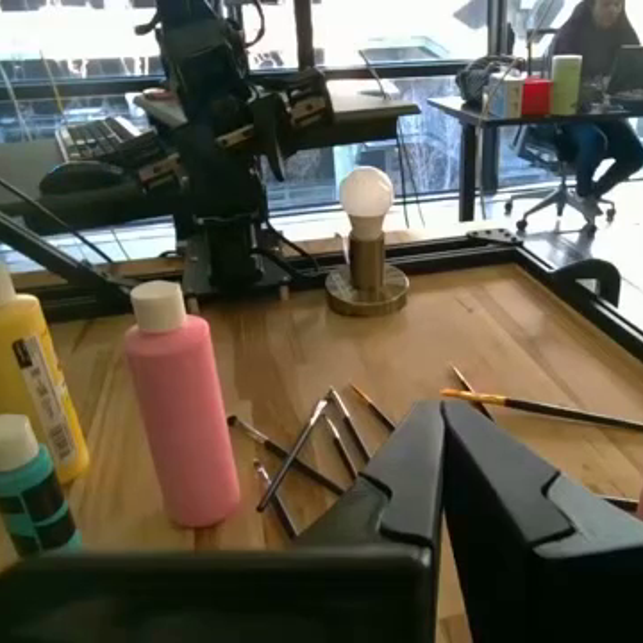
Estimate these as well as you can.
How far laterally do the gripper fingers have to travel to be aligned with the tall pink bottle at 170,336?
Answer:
Left: 0.136m
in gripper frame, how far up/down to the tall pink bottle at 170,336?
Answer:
Down: 0.066m
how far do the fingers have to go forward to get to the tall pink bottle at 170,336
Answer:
0.205m
